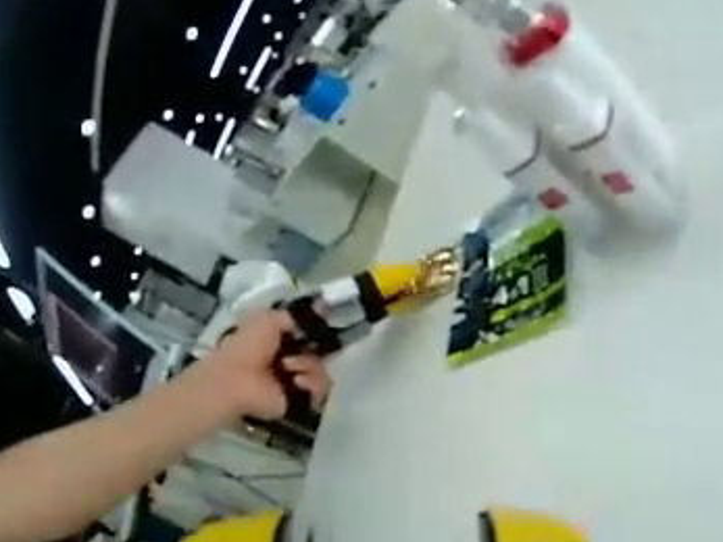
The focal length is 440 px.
Query: Which is the more faraway one, the spot at pixel (207, 305) or the spot at pixel (467, 465)?
Result: the spot at pixel (207, 305)
Query: I'd like the distance from the camera to the green sachet seen at (513, 290). Report lengths in m.
Result: 0.31 m
Query: Is it the spot at pixel (436, 493) or the gold sachet seen at (440, 267) that's closer to the camera?
Result: the spot at pixel (436, 493)
Query: What's the z-distance of the spot at pixel (394, 451) from the camera? Report lengths in m.
Result: 0.33 m
Query: Find the real distance, not the image one, between the green sachet seen at (513, 290) and the spot at pixel (207, 305). Report lengths in m.
Result: 5.38 m
Query: Is the spot at pixel (586, 472) farther from the camera than the spot at pixel (121, 211), or is it the other way around?
Result: the spot at pixel (121, 211)
Query: How far is the spot at pixel (313, 401) from me, looking through this camera? Report lengths in m.
Result: 0.38 m
Query: Let me check the distance from the spot at pixel (586, 472) to the gold sachet seen at (440, 267). Report lengths in m.
Result: 0.27 m
